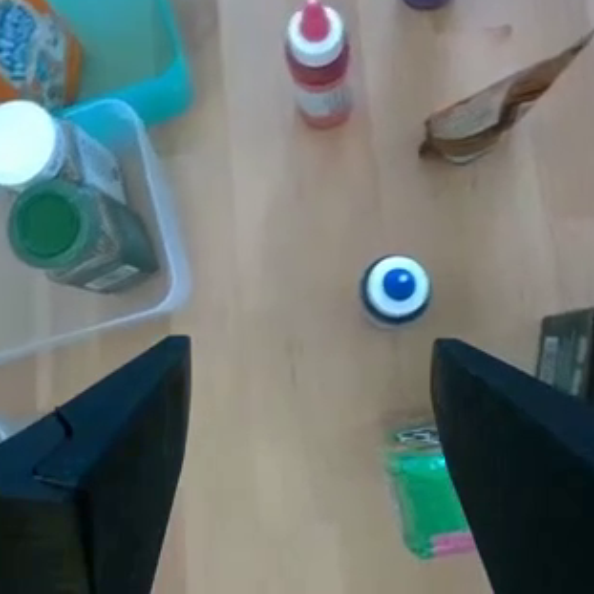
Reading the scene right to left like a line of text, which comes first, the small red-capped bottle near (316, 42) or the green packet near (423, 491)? The green packet.
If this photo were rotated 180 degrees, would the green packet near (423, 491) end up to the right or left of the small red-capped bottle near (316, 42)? Left.
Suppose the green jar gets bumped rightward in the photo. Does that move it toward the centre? Yes.
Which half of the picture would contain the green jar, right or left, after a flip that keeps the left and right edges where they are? Left.
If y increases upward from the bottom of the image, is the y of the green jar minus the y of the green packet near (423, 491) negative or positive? Positive.
